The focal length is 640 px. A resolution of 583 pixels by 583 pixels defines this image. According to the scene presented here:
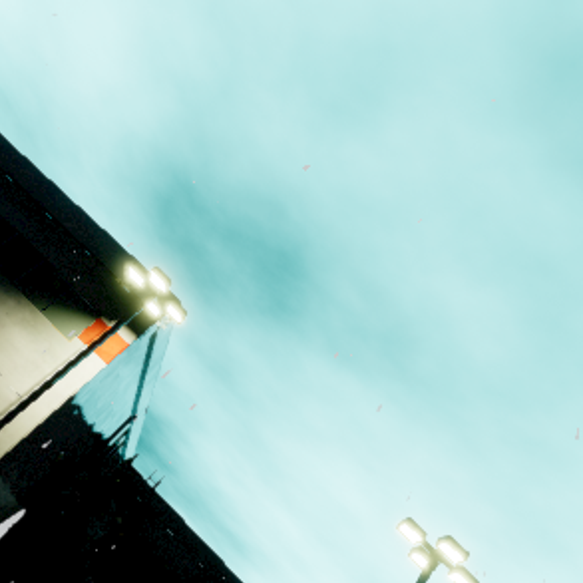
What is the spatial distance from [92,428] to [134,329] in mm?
7230

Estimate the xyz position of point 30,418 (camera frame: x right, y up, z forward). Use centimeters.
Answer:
(-807, -379, 1929)

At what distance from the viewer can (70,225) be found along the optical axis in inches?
893

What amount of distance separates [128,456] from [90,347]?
20674 millimetres

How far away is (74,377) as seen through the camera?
799 inches

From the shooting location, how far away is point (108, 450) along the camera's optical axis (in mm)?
32703

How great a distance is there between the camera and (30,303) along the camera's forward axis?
21.2 m

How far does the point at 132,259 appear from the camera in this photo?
74.8ft

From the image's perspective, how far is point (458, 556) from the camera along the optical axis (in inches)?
733

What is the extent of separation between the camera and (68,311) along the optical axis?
2158cm

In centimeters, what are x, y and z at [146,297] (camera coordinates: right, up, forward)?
(-505, -13, 2119)

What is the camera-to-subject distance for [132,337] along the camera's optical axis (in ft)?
70.5

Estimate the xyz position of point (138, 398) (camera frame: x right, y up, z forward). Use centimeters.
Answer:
(-715, -471, 2897)

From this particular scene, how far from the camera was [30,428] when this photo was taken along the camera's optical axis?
1918 centimetres
